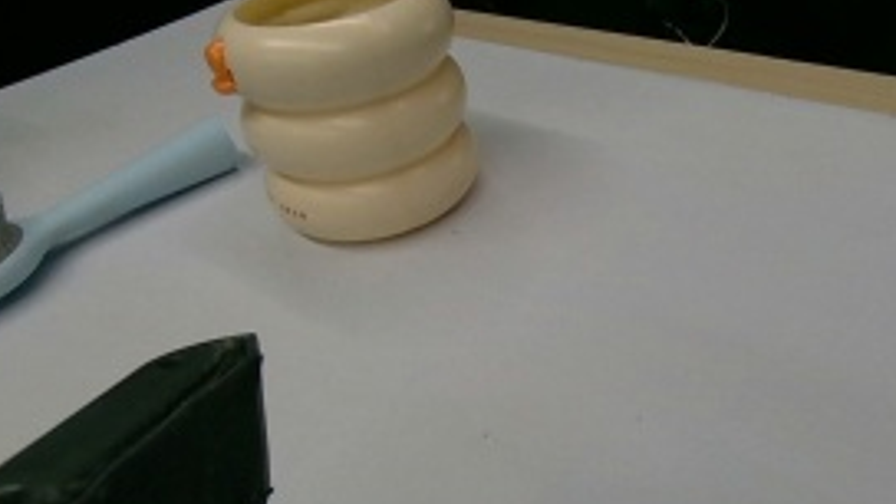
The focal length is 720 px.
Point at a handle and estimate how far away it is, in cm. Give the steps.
Pixel: (196, 156)
Edge pixels: (35, 236), (230, 139)
Apparent span = sqrt((230 - 35)^2 + (236 - 139)^2) = 218 px
Physical span: about 10.5 cm
Depth = focal length * physical span / apparent span = 720 * 10.5 / 218 = 34.7 cm
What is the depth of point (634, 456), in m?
0.224
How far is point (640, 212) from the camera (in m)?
0.328
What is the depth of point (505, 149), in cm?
38.8
